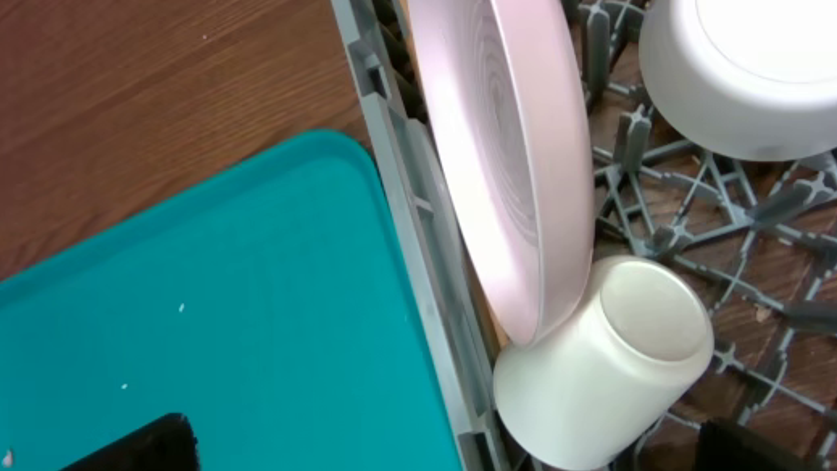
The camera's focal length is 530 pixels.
Distance between end-effector fingertips and the white cup at (589, 384)? -> Roughly 115 mm.
How far do I shift left or right to line up with the pink plate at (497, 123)? -> Roughly 24 mm to the right.
Does the robot need to move its hand up or down, as its camera sees things, to point at the pink plate? -> Looks like up.
how far ahead of the gripper tips is the pink plate along its axis -> 173 mm in the pointing direction.
